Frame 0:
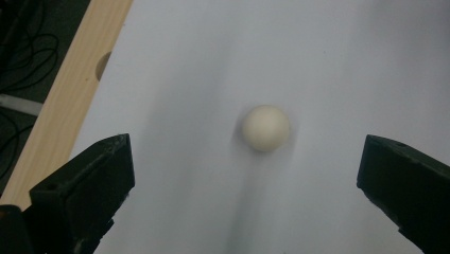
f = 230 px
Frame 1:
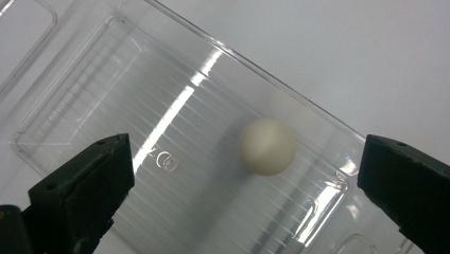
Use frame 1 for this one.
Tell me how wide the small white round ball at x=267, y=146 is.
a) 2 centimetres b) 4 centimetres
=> b
